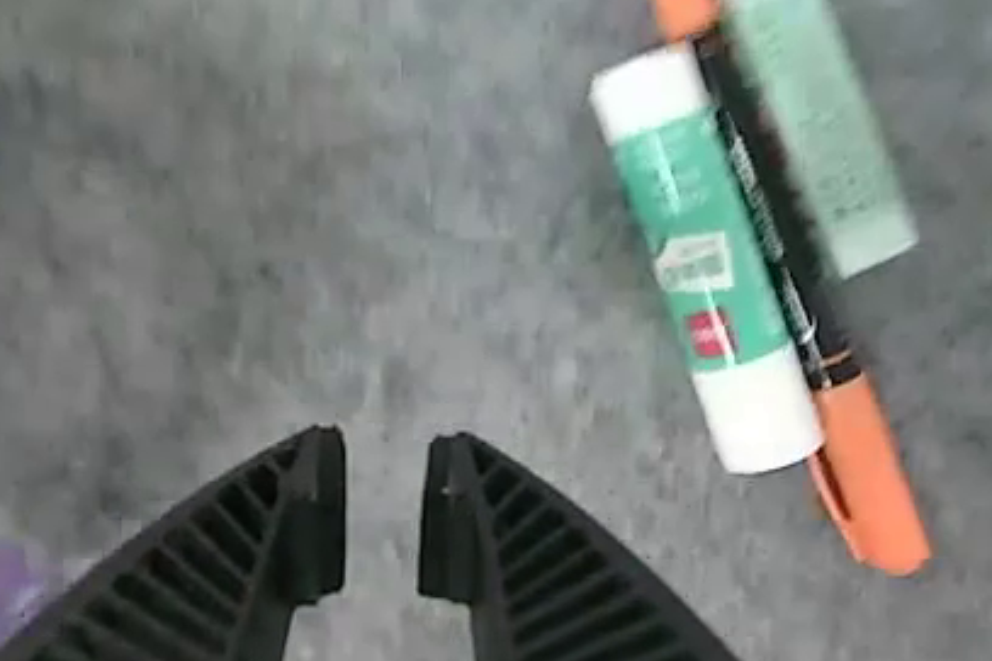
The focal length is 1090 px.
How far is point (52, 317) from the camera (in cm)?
22.3
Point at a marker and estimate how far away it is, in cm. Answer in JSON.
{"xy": [859, 475], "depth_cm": 21.8}
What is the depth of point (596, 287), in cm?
22.6
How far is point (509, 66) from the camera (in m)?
0.226
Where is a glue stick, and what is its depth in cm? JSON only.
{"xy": [652, 105], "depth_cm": 21.6}
